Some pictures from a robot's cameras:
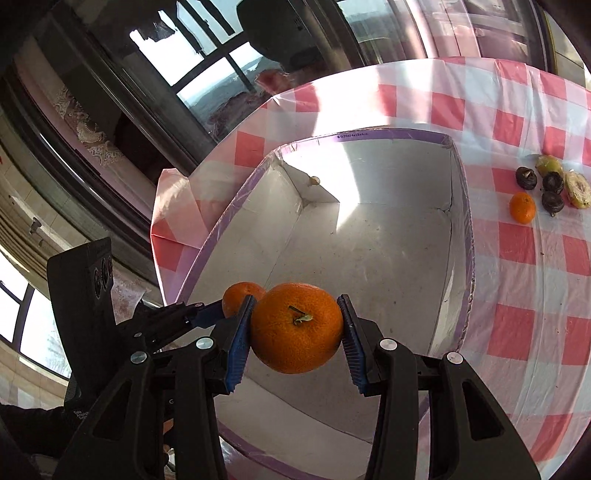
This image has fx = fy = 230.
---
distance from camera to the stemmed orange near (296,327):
0.088 meters
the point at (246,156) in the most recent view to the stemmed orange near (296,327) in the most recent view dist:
0.307 meters
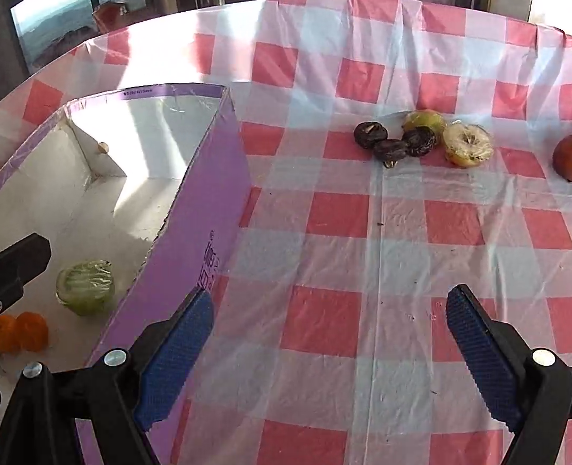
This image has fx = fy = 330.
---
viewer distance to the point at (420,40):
0.324 meters
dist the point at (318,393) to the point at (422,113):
0.333 meters
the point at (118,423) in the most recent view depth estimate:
0.054 meters
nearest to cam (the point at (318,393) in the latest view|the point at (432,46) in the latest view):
the point at (318,393) in the latest view
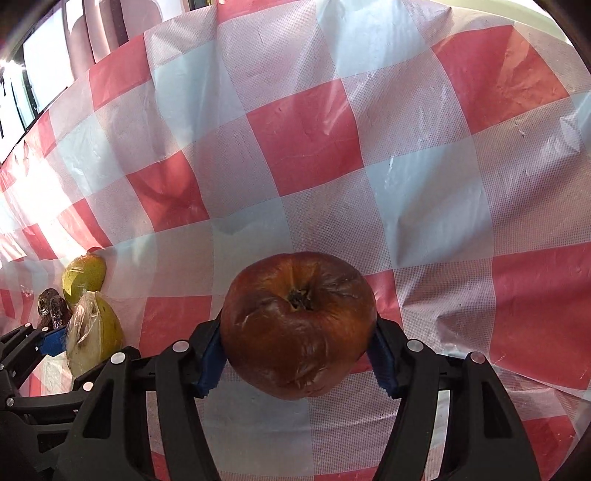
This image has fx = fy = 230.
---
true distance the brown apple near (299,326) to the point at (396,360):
0.037 meters
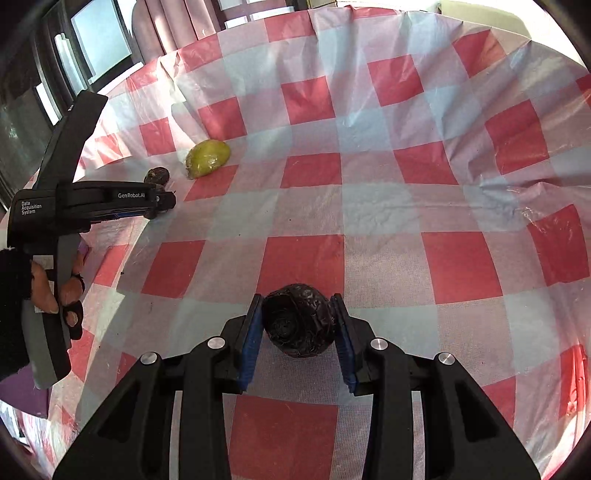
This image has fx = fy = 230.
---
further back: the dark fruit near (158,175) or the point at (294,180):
the dark fruit near (158,175)
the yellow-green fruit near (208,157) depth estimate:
0.237 meters
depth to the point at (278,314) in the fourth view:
0.100 meters
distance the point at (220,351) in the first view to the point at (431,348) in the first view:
0.202 meters
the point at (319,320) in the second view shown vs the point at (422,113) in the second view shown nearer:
the point at (319,320) in the second view shown
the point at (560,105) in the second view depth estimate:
0.313 meters
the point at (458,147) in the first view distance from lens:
0.272 meters
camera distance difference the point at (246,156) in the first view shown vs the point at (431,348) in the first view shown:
0.151 meters
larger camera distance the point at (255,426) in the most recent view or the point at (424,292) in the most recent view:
the point at (424,292) in the most recent view
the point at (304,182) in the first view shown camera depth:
0.349 meters
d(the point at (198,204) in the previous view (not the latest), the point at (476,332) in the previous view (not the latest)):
0.182 meters
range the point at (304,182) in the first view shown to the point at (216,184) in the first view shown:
0.135 meters
